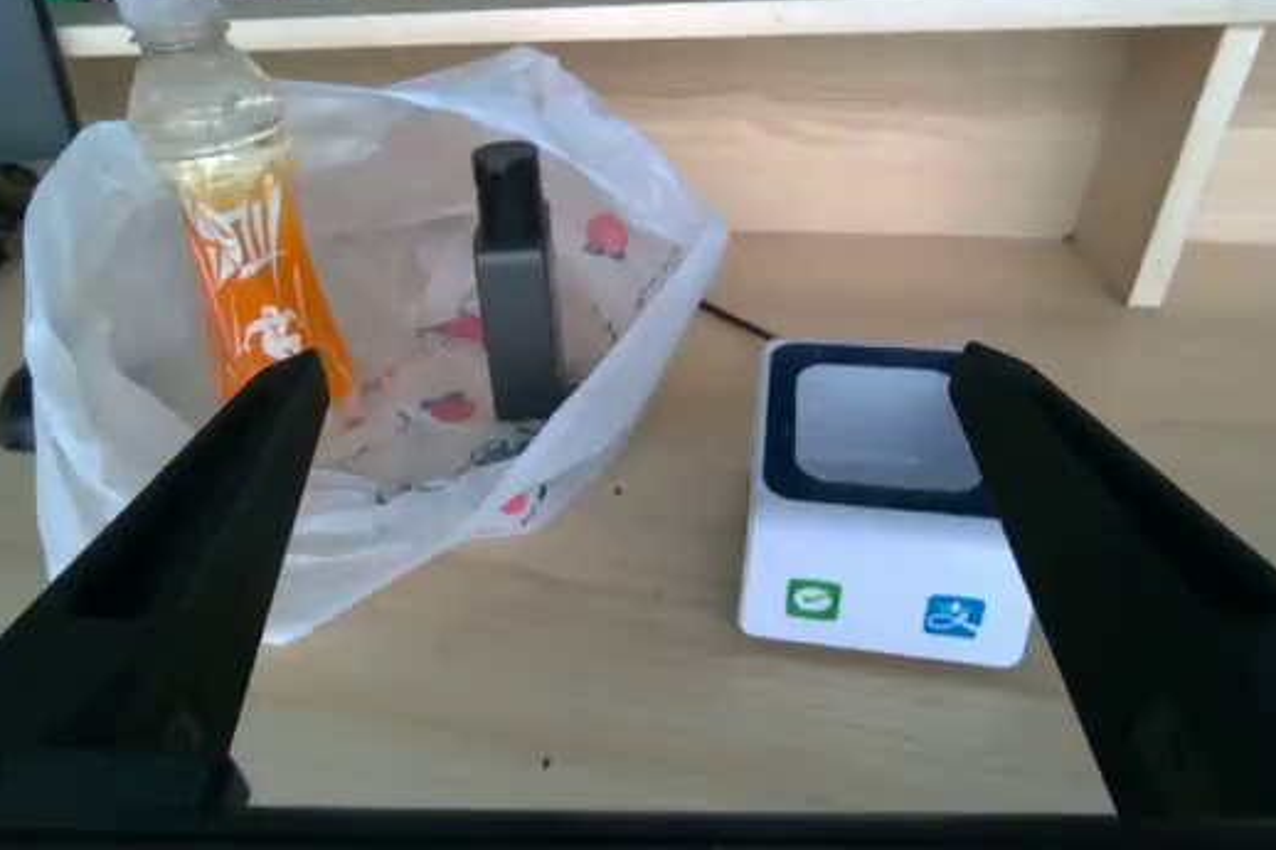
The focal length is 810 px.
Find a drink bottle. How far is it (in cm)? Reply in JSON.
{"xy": [242, 235], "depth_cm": 36.2}
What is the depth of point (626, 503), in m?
0.382
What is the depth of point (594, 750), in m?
0.280
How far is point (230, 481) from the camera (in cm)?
9.0
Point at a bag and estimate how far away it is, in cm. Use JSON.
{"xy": [121, 235], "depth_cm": 39.2}
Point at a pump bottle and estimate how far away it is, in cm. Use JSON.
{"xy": [516, 296], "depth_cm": 39.6}
